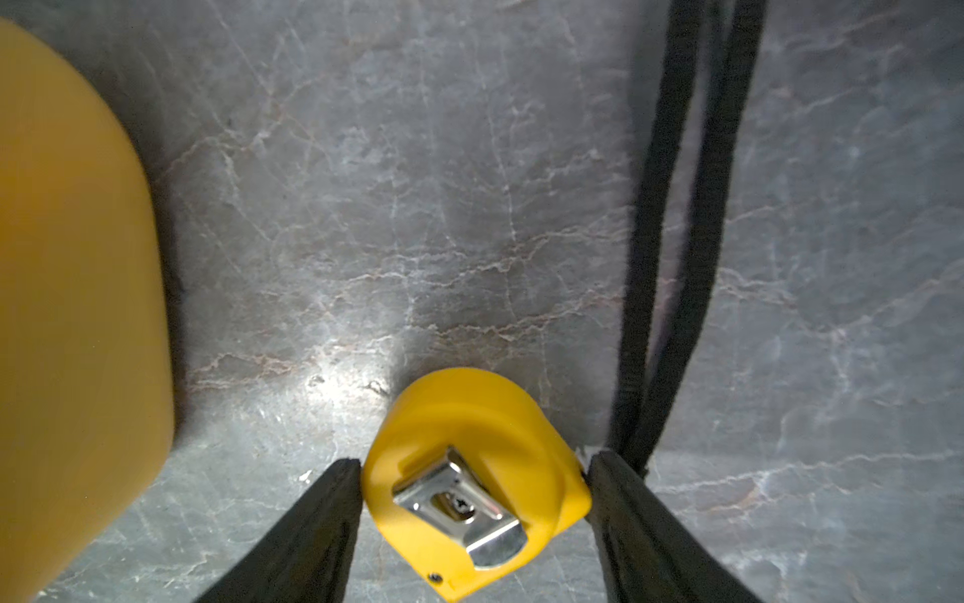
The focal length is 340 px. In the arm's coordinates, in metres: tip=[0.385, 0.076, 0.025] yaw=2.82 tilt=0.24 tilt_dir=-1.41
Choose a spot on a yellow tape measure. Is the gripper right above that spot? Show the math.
Yellow tape measure: at (469, 485)
Where the gripper would land: (476, 484)
Gap right in the image ≈ 0.000 m
Gap up in the image ≈ 0.012 m
Image right, in the arm's axes = (cos(yaw), sin(yaw)) = (cos(2.82), sin(2.82)) = (-0.949, 0.316)
Image up, in the arm's axes = (-sin(yaw), cos(yaw)) = (-0.316, -0.949)
Move = gap right × image right + gap up × image up = 0.000 × (-0.949, 0.316) + 0.012 × (-0.316, -0.949) = (-0.004, -0.011) m
Target = tip + move = (0.385, 0.076) + (-0.004, -0.011) = (0.381, 0.065) m
Length of the move = √((-0.004)² + (-0.011)²) = 0.012 m
Lined up (within 0.02 m)? 0.012 < 0.02, so yes
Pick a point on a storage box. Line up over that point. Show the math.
Storage box: at (77, 261)
Where the gripper would land: (476, 484)
Gap right in the image ≈ -0.091 m
Gap up in the image ≈ 0.059 m
Image right, in the arm's axes = (cos(yaw), sin(yaw)) = (cos(2.82), sin(2.82)) = (-0.949, 0.316)
Image up, in the arm's axes = (-sin(yaw), cos(yaw)) = (-0.316, -0.949)
Move = gap right × image right + gap up × image up = -0.091 × (-0.949, 0.316) + 0.059 × (-0.316, -0.949) = (0.068, -0.085) m
Target = tip + move = (0.385, 0.076) + (0.068, -0.085) = (0.453, -0.009) m
Length of the move = √(0.068² + (-0.085)²) = 0.109 m
Lined up before moving (within 0.02 m)? 0.109 ≥ 0.02, so no
